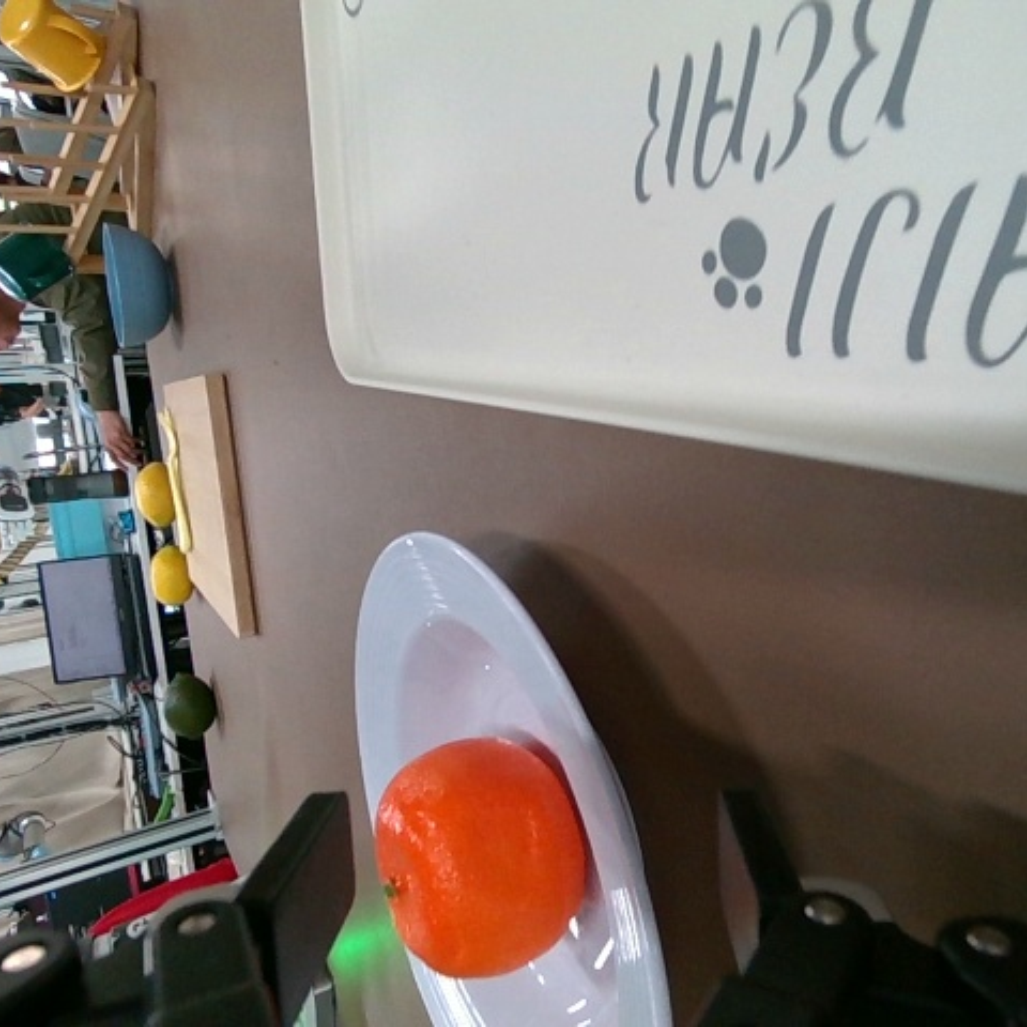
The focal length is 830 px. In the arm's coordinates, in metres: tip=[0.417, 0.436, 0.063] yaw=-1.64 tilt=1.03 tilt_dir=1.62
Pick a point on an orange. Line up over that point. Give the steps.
Orange: at (482, 854)
Going straight down, the gripper lands at: (768, 736)
Gap right in the image ≈ -0.066 m
Gap up in the image ≈ -0.054 m
Image right, in the arm's axes = (cos(yaw), sin(yaw)) = (cos(-1.64), sin(-1.64)) = (-0.069, -0.998)
Image up, in the arm's axes = (-sin(yaw), cos(yaw)) = (0.998, -0.069)
Move = gap right × image right + gap up × image up = -0.066 × (-0.069, -0.998) + (-0.054) × (0.998, -0.069) = (-0.049, 0.070) m
Target = tip + move = (0.417, 0.436) + (-0.049, 0.070) = (0.368, 0.506) m
Length of the move = √((-0.049)² + 0.070²) = 0.085 m
Lined up before the move (within 0.02 m)? 0.085 ≥ 0.02, so no
